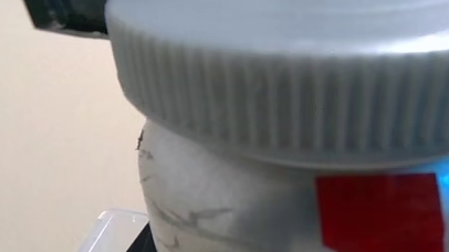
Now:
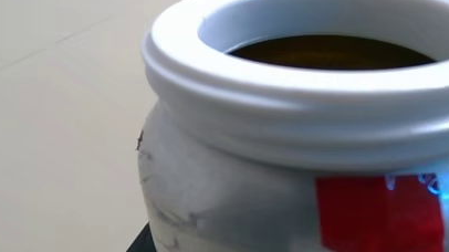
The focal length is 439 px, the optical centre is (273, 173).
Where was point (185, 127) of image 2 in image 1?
moved
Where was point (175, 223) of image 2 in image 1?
on the gripper
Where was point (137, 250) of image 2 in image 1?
on the gripper
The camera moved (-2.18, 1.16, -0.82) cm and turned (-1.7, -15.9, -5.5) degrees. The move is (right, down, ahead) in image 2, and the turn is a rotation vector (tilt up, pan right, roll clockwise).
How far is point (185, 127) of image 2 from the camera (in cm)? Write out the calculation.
Same point in image 1: it moved, so can't triangulate
Depth by eye: about 6.1 cm
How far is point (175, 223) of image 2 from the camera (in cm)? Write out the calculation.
Same point in image 1: it moves with the camera, so can't triangulate
Depth by eye: about 6.3 cm
